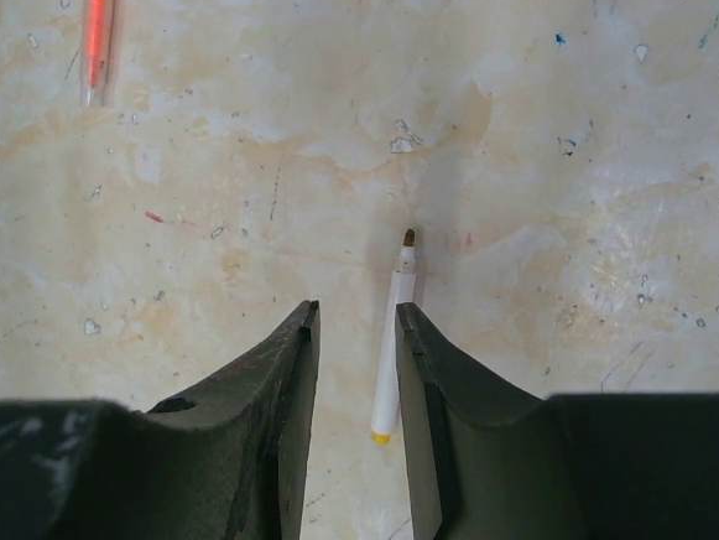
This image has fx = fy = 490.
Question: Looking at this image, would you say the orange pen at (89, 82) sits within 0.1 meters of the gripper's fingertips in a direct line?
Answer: no

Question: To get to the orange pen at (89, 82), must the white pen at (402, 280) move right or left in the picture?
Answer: left

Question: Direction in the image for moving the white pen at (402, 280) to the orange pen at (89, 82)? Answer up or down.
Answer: up

